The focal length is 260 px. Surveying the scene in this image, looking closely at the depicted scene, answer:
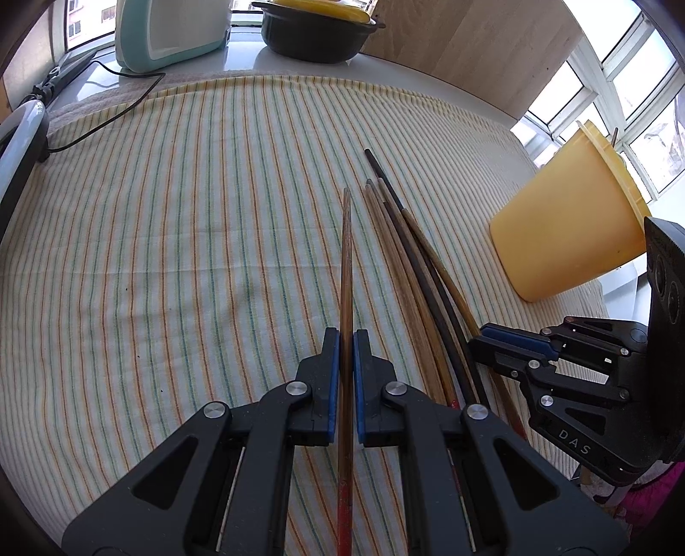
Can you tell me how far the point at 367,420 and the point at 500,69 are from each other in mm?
706

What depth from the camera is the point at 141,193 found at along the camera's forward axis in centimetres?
12.4

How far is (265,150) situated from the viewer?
0.553 ft

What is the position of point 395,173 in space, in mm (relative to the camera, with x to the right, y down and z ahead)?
(42, -80, 203)

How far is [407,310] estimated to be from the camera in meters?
0.154

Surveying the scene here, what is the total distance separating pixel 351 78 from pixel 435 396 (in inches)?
14.04

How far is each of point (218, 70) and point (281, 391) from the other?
31.5cm

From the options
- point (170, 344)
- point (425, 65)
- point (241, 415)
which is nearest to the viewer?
point (241, 415)

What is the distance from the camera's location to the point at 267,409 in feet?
0.224

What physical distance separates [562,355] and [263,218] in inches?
8.26

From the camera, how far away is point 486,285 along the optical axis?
0.187m

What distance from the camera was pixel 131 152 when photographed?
131 mm

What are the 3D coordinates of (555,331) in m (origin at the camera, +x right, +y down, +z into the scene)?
(0.140, 0.039, 0.130)

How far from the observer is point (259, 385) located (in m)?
0.111

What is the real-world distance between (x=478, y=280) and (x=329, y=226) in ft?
0.394

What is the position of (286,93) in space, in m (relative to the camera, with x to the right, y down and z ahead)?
(-0.056, -0.172, 0.208)

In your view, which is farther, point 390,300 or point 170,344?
point 390,300

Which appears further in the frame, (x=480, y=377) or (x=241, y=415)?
(x=480, y=377)

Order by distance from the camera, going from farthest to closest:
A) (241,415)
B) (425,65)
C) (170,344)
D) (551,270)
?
(425,65), (551,270), (170,344), (241,415)

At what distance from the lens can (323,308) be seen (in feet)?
0.451

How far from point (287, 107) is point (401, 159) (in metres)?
0.112

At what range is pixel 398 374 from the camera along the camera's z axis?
13.5 centimetres
